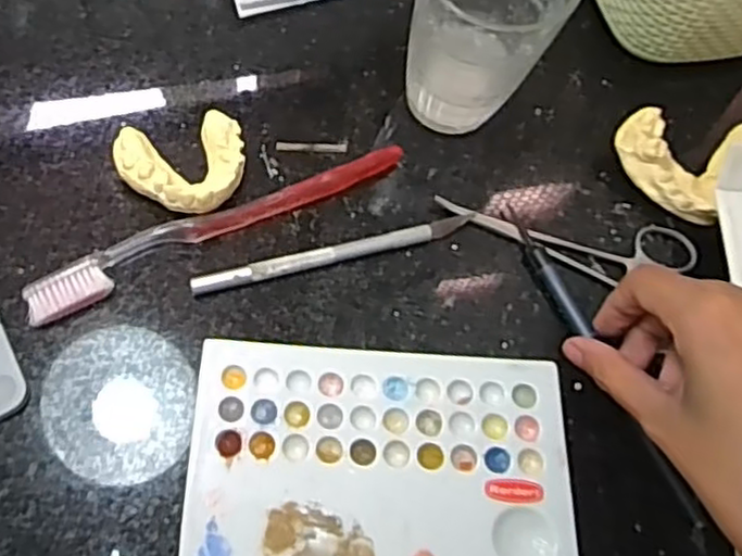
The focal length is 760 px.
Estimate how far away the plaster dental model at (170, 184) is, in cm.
36.5
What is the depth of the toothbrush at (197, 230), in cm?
35.7
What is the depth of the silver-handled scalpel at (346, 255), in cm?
35.4
